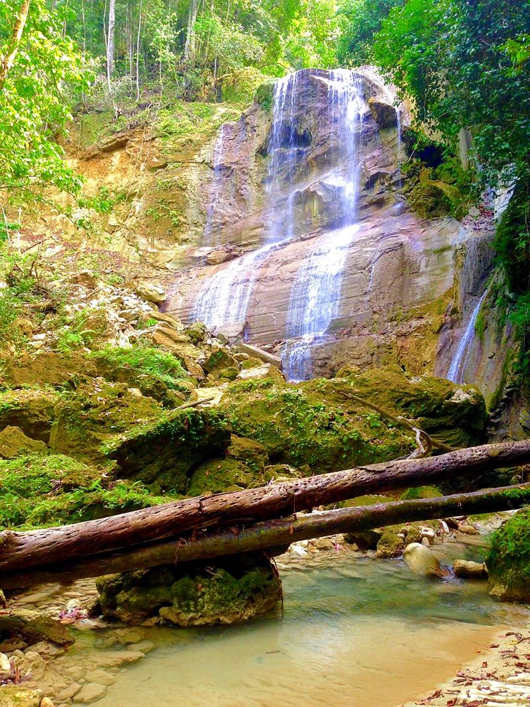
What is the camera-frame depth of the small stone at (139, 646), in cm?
325.2
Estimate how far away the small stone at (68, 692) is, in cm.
265.6
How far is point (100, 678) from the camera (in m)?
2.85
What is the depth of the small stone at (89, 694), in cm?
268.8
